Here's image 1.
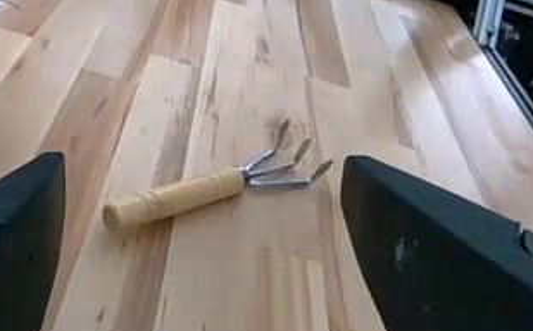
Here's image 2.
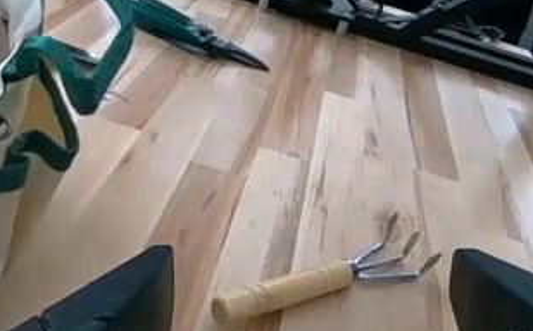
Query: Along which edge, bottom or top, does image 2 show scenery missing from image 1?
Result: top
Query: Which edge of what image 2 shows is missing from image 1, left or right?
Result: left
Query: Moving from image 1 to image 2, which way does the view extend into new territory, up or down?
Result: up
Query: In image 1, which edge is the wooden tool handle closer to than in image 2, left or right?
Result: left
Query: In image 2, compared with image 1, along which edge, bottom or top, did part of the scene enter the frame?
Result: top
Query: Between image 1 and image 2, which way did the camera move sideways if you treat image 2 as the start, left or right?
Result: right
